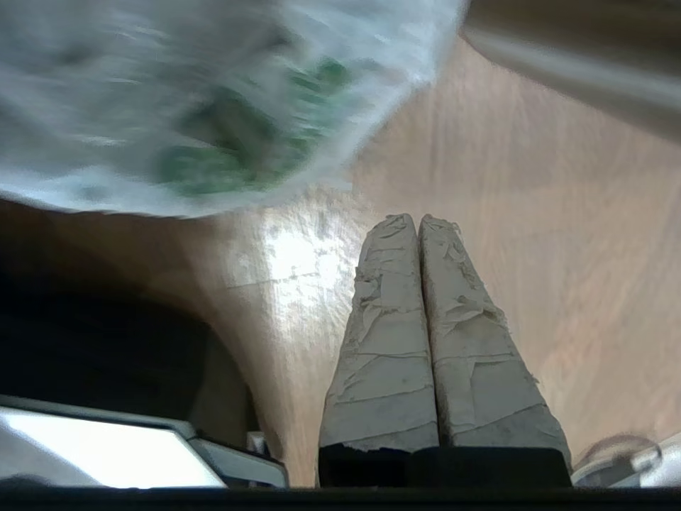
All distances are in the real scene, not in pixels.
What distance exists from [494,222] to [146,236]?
0.438 meters

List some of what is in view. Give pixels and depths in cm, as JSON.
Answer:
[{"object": "bag", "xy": [169, 106], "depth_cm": 20.0}, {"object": "bin", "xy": [594, 72], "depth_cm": 29.6}]

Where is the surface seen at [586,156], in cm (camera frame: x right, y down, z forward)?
(33.5, -13.5, 59.9)

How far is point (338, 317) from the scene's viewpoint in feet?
2.128

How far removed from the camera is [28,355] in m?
0.368

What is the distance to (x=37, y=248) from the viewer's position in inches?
20.30

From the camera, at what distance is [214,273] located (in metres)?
0.576

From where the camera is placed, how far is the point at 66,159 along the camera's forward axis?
0.183 meters

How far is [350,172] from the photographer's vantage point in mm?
536

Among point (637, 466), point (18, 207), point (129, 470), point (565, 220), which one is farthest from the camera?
point (637, 466)

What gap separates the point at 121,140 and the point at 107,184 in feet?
0.066

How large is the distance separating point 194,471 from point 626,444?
90.8 cm

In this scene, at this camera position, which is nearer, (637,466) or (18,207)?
(18,207)

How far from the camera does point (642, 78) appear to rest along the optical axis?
0.256 metres

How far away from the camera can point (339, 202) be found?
1.825ft

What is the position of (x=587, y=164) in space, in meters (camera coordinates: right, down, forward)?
(0.342, -0.126, 0.607)

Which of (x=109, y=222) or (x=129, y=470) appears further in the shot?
(x=109, y=222)

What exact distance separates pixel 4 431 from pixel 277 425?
0.463 m
